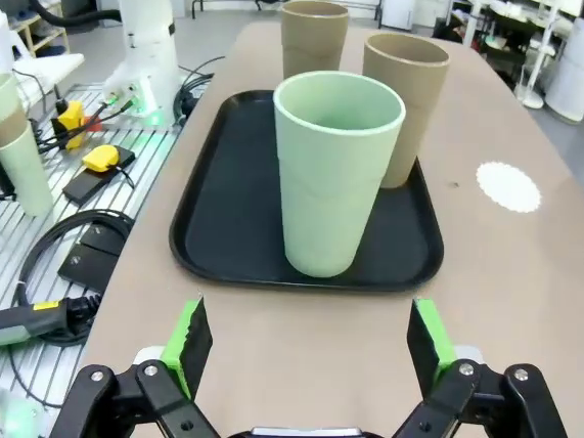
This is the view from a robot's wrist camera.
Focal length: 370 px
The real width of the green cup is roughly 7.3 centimeters.
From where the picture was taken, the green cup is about 22.3 centimeters away.
